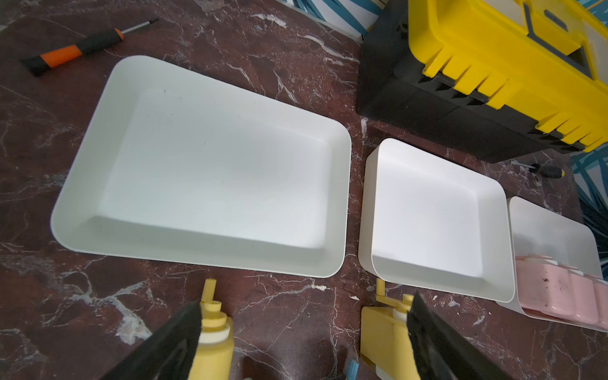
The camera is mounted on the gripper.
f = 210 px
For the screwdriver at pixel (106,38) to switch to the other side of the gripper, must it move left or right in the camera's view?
right
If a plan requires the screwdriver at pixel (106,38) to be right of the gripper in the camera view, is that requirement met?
no
